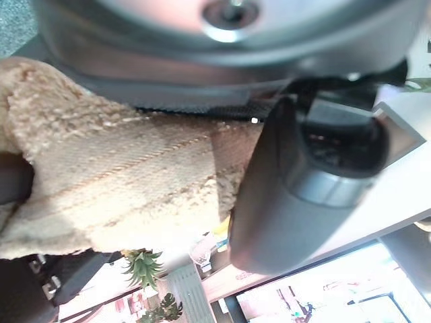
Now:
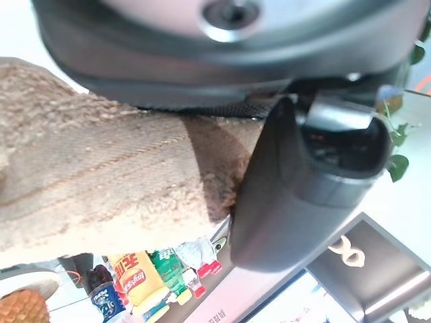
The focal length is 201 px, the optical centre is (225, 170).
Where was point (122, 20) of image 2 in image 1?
on the gripper
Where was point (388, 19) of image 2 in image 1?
on the gripper
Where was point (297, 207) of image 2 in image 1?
on the gripper
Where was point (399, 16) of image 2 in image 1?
on the gripper
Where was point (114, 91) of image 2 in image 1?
on the gripper
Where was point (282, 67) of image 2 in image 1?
on the gripper
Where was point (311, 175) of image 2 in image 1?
on the gripper
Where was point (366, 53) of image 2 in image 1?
on the gripper
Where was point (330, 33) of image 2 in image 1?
on the gripper
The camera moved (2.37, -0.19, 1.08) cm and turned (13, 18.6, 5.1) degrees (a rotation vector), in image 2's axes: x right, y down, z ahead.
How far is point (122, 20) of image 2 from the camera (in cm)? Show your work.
In image 1: it moves with the camera, so can't triangulate
Estimated depth ≈ 4.2 cm
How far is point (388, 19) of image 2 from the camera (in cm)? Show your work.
In image 1: it moves with the camera, so can't triangulate
Estimated depth ≈ 4.1 cm
